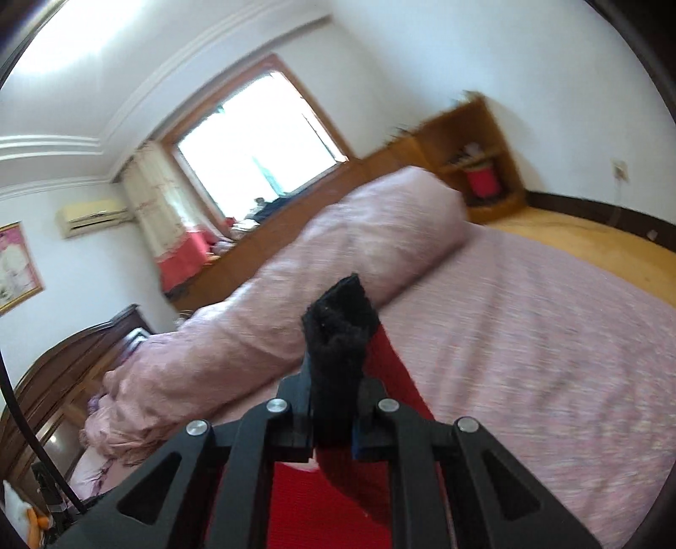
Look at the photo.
[request] how far away is the spot at pixel (262, 194) from the camera in this shot
Roughly is fine.
[reply] 2.5 metres
[request] Answer this for the image: the spot at pixel (492, 187) closer to the camera than the spot at pixel (151, 299)?
[reply] yes
[request] Report the point-to-point distance between the spot at pixel (283, 149) and the spot at pixel (151, 299). Roughly is fine.
[reply] 2.0 metres
[request] Camera distance of the spot at pixel (213, 298)? Roughly is fine.
[reply] 2.3 metres
[request] Find the depth of the spot at pixel (283, 149). Roughly is fine.
[reply] 2.3 metres
